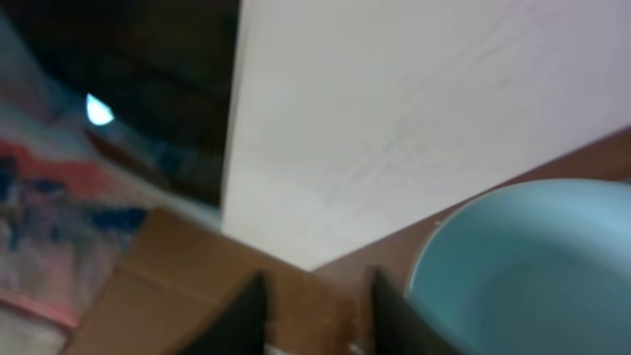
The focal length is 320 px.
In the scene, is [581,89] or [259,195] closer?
[581,89]

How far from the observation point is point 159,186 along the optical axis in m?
1.159

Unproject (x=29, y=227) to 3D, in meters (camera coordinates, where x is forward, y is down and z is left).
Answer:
(0.999, 0.162, 0.894)

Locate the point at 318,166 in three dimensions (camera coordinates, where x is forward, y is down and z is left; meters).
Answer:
(0.532, -0.016, -0.011)

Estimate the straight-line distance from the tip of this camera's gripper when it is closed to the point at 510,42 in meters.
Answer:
0.274

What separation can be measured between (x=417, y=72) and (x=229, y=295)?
100.6 cm

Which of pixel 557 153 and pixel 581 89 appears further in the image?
pixel 557 153

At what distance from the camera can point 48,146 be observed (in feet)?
3.603

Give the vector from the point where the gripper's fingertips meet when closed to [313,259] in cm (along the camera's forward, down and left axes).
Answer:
(94.7, 23.8, -0.2)

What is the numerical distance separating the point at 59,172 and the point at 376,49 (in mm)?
1209

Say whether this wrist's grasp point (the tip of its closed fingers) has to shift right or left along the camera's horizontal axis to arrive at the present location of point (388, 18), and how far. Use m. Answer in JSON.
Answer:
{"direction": "right", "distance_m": 0.068}

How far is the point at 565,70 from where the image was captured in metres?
0.263

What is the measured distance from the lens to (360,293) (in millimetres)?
662

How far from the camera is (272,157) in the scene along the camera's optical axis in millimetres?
564

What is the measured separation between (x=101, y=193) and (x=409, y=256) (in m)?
1.059

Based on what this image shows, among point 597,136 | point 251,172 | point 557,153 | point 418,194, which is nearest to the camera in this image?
point 597,136

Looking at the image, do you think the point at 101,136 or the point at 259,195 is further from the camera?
the point at 101,136

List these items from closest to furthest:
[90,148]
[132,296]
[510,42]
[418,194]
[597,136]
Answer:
[510,42], [597,136], [418,194], [132,296], [90,148]

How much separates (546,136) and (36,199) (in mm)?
1343

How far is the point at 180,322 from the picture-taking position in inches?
39.82

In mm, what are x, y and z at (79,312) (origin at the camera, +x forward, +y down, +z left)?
(959, 413, 706)

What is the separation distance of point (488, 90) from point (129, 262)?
1126 mm

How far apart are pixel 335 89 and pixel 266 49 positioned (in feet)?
0.296

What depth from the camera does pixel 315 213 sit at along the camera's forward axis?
0.706 meters

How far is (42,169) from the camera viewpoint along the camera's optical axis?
42.00 inches

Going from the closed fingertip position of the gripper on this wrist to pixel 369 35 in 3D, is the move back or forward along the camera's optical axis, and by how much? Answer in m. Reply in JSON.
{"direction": "forward", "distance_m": 0.208}

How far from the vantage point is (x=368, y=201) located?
574mm
